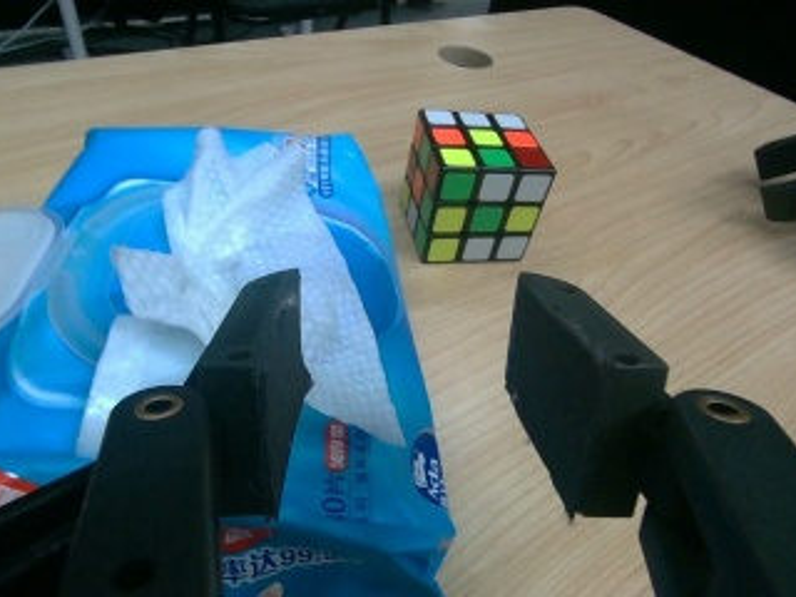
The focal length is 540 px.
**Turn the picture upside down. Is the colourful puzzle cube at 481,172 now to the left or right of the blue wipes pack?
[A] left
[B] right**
A

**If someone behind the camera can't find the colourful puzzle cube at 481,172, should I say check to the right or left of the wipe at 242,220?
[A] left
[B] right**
B

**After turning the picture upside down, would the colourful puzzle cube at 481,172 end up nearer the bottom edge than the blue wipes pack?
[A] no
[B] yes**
B

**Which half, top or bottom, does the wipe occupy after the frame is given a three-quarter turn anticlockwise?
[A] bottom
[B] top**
B

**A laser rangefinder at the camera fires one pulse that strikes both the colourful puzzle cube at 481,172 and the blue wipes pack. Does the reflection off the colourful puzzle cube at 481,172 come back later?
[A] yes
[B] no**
A

